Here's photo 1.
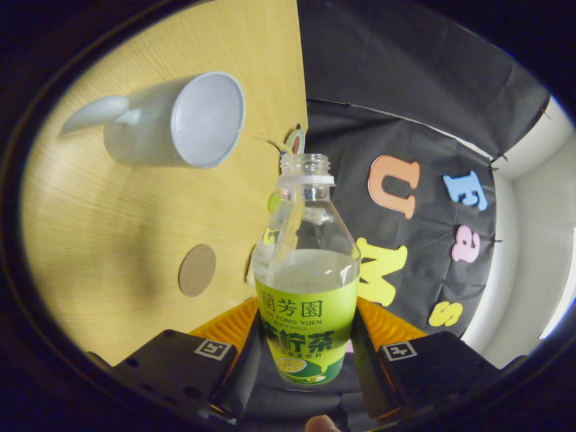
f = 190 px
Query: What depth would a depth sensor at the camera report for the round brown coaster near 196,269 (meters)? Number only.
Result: 0.33
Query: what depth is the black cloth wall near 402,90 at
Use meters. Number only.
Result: 0.61
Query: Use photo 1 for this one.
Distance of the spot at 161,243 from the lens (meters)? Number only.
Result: 0.23
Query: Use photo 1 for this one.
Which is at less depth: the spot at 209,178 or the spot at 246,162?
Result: spot at 209,178
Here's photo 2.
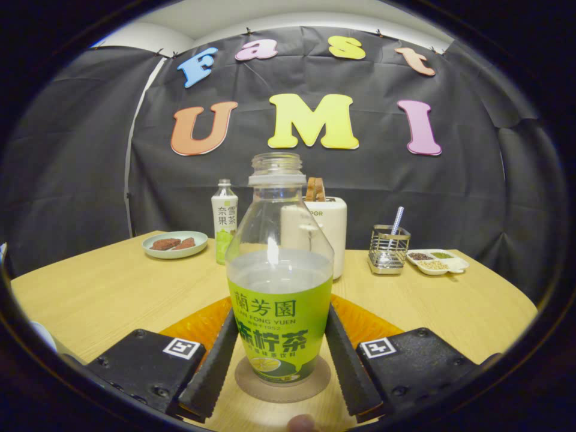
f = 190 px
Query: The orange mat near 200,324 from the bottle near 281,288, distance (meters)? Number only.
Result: 0.06
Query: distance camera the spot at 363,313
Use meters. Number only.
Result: 0.10
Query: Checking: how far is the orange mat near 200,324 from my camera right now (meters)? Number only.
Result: 0.09
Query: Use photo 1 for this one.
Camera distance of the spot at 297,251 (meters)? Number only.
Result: 0.09
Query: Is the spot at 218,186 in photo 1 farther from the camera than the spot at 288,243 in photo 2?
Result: yep
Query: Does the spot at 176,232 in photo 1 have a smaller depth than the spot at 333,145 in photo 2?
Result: yep
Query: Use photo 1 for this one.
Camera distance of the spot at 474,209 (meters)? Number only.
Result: 0.74
